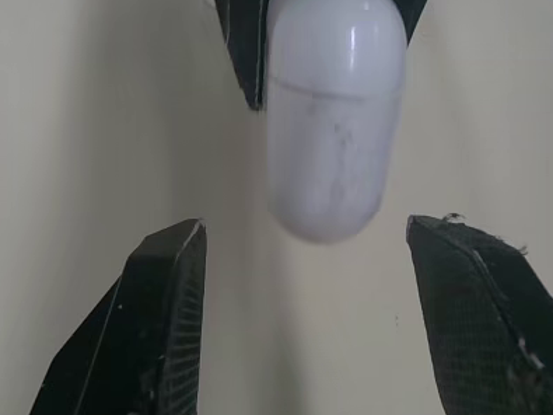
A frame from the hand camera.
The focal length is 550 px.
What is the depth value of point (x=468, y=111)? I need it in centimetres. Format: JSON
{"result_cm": 21.0}
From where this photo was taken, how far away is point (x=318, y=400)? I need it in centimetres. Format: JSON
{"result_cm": 16.5}
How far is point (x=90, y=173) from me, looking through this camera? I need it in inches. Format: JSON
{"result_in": 7.8}
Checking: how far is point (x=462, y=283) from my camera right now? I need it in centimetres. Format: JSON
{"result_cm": 7.6}
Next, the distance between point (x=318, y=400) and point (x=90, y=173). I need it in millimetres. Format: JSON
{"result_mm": 110}
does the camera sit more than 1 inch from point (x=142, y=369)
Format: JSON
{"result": true}
